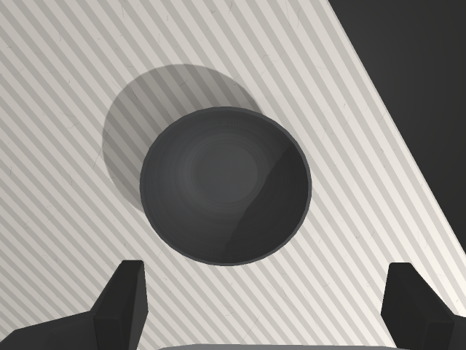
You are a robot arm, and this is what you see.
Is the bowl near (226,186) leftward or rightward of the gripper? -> Left, no doubt.
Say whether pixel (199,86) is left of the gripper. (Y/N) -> Y.
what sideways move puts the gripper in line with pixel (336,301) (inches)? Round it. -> Approximately 4 inches right.
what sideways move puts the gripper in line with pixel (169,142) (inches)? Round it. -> About 3 inches left.
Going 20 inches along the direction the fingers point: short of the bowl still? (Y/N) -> N.
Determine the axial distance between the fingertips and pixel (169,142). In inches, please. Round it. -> About 8 inches, forward only.
